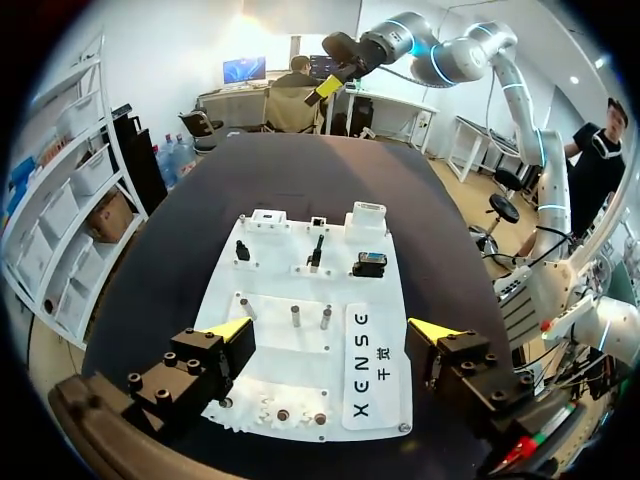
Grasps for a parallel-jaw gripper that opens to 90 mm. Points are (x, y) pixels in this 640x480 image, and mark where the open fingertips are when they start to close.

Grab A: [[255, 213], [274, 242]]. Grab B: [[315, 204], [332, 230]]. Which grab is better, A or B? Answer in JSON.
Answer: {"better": "A", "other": "off_balance"}

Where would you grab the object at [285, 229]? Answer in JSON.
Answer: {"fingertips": [[302, 231], [329, 228]]}

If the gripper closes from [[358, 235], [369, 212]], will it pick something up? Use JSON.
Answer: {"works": true}

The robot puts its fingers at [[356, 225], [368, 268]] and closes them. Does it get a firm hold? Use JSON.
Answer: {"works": false, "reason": "finger_hits_object"}

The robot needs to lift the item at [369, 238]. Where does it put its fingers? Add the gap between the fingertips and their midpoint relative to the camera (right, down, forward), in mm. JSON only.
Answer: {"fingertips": [[338, 220], [395, 227]], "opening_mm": 87, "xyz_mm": [56, -31, 305]}

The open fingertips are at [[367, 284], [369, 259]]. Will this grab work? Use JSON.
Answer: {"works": true}

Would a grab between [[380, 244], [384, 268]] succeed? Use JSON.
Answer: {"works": false, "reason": "finger_hits_object"}

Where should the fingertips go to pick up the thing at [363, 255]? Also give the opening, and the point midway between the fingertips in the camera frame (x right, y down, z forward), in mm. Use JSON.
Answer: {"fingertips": [[342, 259], [392, 282]], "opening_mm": 73, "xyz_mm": [50, 35, 271]}

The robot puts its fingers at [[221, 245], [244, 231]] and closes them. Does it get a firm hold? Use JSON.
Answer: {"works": false, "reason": "misses"}

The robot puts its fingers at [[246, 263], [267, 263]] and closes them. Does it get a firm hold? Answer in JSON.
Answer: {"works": false, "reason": "finger_hits_object"}

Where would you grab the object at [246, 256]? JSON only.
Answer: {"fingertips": [[243, 277], [246, 243]]}

